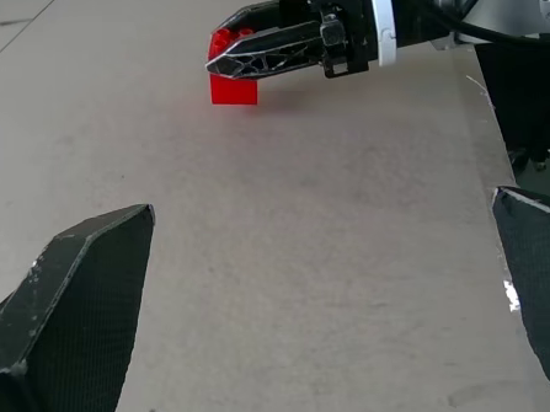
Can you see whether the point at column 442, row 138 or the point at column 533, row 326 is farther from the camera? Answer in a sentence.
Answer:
Of the two, the point at column 442, row 138 and the point at column 533, row 326, the farther is the point at column 442, row 138.
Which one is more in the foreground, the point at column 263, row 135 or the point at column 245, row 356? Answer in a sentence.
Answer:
From the camera's viewpoint, the closer of the point at column 263, row 135 and the point at column 245, row 356 is the point at column 245, row 356.
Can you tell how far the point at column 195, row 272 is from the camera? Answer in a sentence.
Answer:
The camera is separated from the point at column 195, row 272 by 254 millimetres.
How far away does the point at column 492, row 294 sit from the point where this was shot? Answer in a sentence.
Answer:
The distance between the lens and the point at column 492, row 294 is 241 millimetres.
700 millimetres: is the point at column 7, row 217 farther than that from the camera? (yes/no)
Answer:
No
